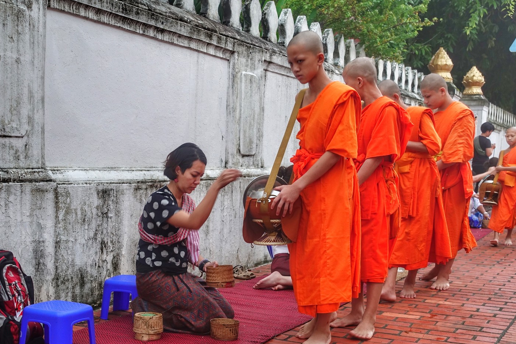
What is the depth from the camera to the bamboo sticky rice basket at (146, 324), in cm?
454.3
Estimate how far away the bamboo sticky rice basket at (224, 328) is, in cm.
460.9
